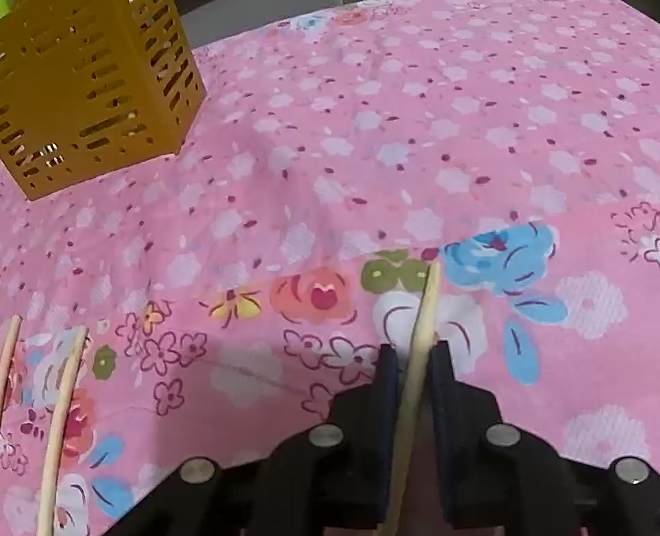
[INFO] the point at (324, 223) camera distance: 16.8 centimetres
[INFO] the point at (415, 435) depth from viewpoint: 11.0 centimetres
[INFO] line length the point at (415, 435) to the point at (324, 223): 9.0 centimetres
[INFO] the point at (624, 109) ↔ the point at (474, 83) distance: 8.5 centimetres
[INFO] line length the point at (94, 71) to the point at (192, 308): 15.2 centimetres
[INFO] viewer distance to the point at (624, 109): 17.1 centimetres
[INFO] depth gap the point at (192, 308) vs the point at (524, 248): 2.1 centimetres
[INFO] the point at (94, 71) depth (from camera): 19.3 centimetres
